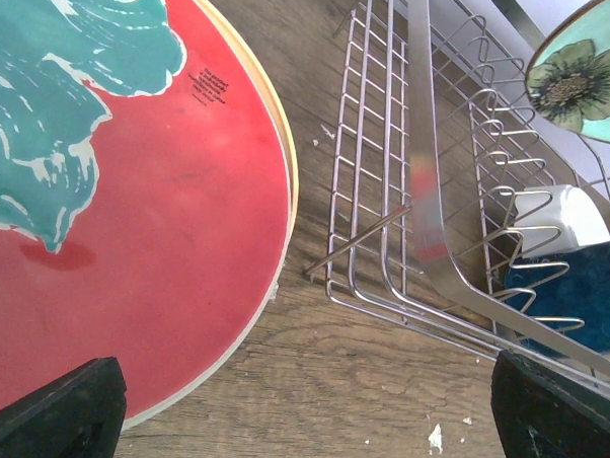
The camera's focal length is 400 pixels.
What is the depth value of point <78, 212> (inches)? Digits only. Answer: 5.6
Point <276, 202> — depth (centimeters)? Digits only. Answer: 19.4
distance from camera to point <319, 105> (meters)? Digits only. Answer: 0.316
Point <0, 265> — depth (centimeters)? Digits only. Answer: 12.0
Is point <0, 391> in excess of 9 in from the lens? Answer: Nope.
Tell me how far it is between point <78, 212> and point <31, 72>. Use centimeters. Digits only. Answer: 5.8
